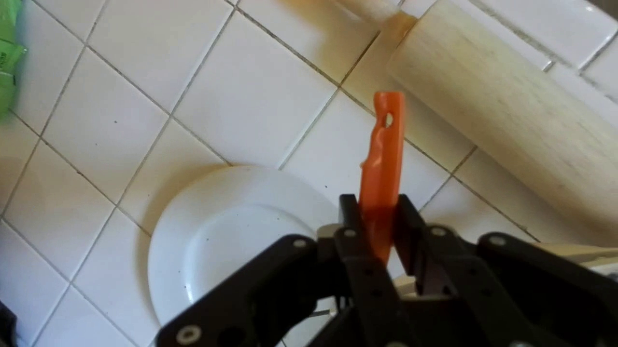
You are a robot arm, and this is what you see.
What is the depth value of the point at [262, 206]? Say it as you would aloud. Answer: Thirty centimetres
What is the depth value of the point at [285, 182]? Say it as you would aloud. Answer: Twenty-eight centimetres
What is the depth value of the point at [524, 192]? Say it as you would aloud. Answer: Twenty-six centimetres
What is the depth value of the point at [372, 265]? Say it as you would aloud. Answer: Ten centimetres
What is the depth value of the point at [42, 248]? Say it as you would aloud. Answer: Thirty-nine centimetres
